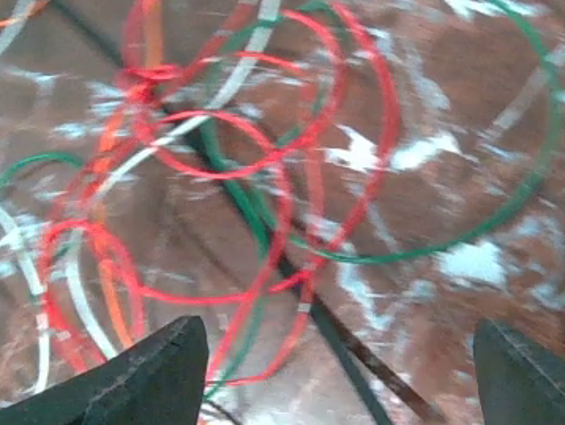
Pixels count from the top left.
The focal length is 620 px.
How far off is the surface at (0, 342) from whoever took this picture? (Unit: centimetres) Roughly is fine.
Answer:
26 cm
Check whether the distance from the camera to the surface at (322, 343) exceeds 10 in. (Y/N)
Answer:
N
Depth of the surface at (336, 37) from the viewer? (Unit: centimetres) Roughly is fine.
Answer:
21 cm
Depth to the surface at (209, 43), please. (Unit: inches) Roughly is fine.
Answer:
9 in
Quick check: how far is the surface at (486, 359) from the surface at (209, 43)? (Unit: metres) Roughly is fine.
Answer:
0.16 m
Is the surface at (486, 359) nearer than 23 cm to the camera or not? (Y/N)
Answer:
Y
